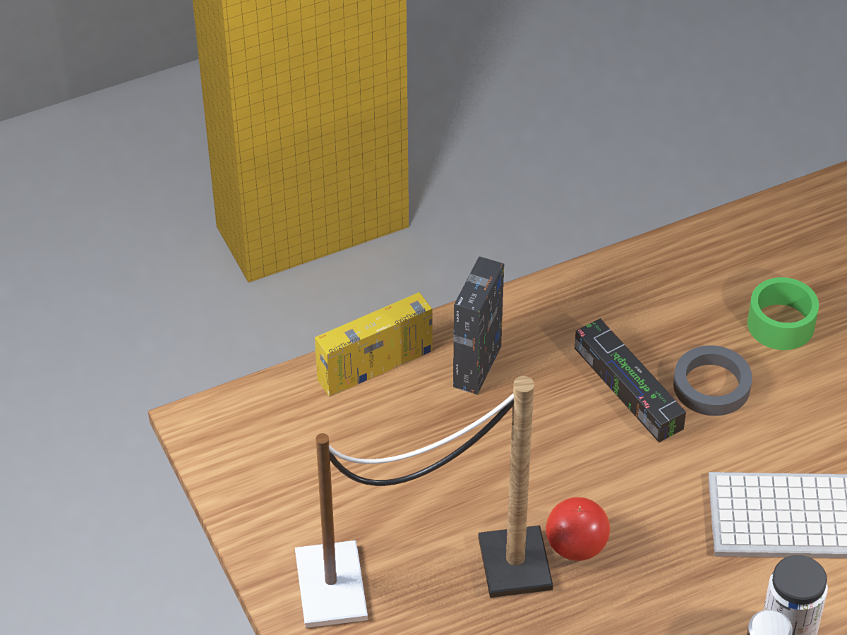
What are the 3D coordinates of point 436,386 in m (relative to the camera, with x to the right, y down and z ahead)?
(0.018, 0.097, 3.155)

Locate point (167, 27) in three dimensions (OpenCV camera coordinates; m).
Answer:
(-0.550, -0.624, 4.866)

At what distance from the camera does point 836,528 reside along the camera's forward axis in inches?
117.27

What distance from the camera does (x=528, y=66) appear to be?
4959 mm

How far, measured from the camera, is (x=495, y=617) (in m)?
2.907

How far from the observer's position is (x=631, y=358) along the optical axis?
10.285ft

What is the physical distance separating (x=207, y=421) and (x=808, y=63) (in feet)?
7.481

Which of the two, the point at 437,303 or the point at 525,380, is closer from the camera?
the point at 525,380

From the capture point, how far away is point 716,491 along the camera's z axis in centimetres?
301.9

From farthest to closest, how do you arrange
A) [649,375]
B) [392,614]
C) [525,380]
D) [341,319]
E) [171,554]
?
[341,319] > [171,554] > [649,375] > [392,614] > [525,380]

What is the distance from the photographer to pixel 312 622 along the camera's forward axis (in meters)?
2.888

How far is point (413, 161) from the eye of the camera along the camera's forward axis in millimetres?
4769

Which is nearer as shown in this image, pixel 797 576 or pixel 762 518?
pixel 797 576

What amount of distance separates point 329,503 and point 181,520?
1.424 metres

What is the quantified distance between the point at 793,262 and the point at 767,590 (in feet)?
2.144

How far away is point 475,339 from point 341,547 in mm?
338

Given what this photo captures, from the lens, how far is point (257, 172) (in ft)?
14.197

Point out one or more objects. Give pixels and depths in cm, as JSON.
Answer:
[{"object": "box", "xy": [478, 324], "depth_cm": 303.3}]
